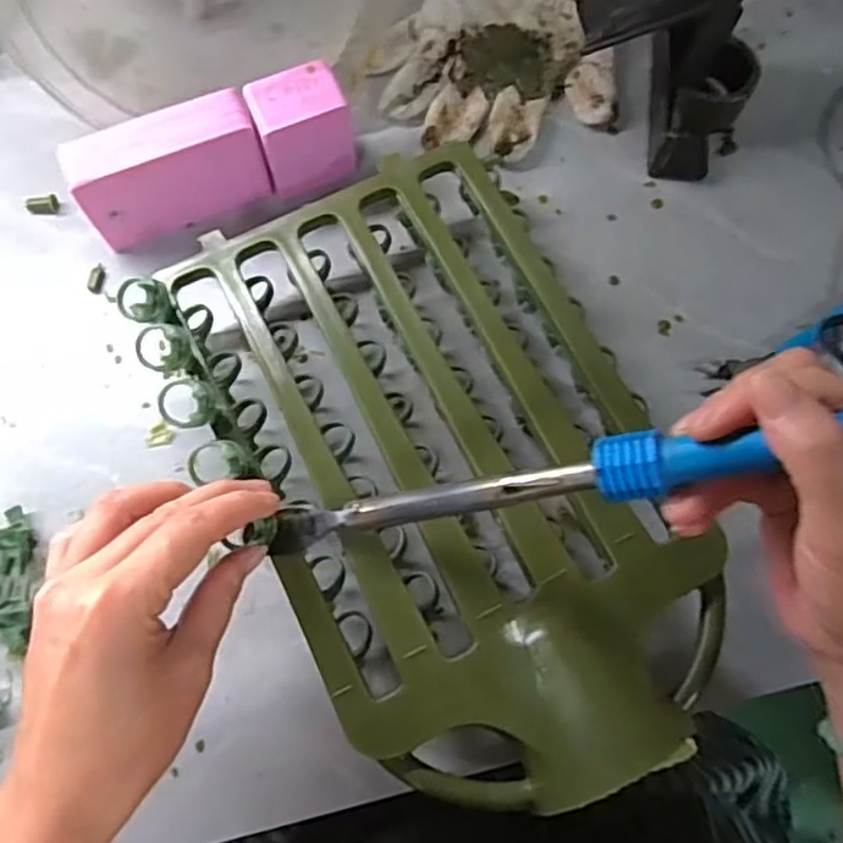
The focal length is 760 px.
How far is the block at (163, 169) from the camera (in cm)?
45.8
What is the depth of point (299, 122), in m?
0.44
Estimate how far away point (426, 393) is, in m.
0.36
